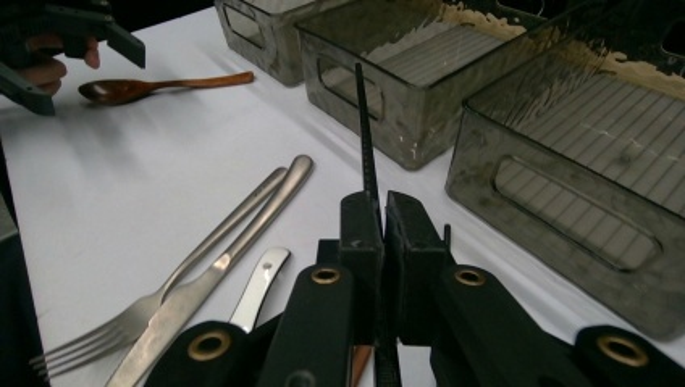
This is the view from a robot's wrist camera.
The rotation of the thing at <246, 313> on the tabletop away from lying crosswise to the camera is 74°.
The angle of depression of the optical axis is 48°.
